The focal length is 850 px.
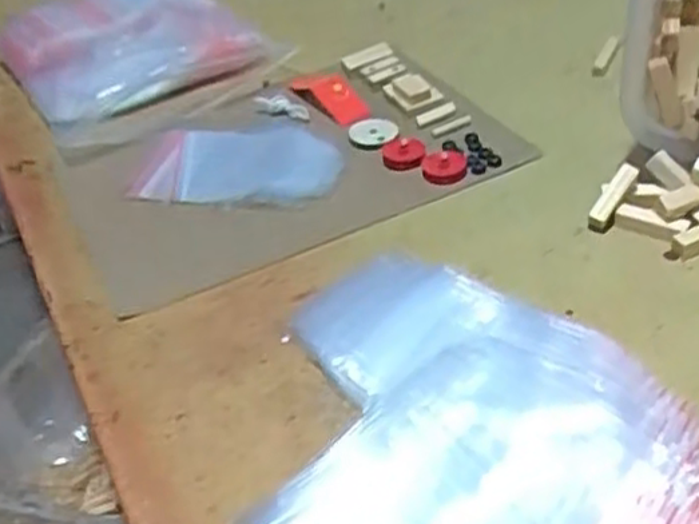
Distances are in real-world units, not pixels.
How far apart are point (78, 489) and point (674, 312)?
2.564 feet

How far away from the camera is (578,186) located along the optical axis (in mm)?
510

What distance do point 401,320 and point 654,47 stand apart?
0.217 m

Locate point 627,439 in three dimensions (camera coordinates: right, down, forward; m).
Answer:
(0.116, 0.074, 0.350)

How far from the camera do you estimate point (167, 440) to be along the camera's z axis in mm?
399

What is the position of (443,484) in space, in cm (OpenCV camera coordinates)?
(3.9, 9.2, 35.1)

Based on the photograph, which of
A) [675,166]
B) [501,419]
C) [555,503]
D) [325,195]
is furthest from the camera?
[325,195]

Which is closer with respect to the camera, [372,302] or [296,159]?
[372,302]

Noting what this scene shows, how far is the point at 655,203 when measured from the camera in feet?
1.590

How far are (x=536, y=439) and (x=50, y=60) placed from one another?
1.861ft

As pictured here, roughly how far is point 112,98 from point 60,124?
0.051 meters

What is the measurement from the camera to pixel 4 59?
0.745 meters

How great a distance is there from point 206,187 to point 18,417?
548 mm

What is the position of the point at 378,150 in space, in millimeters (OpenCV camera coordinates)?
(20, -77, 588)

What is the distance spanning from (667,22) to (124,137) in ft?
1.286

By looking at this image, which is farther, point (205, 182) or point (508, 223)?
point (205, 182)

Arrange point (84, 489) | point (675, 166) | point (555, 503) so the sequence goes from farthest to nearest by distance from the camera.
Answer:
point (84, 489) → point (675, 166) → point (555, 503)

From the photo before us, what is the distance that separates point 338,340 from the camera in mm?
433

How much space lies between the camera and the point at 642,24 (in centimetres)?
47.2

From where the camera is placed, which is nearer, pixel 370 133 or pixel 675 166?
pixel 675 166

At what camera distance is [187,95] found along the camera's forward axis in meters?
0.723

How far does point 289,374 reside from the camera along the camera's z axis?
1.394ft

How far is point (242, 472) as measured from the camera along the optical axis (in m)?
0.383
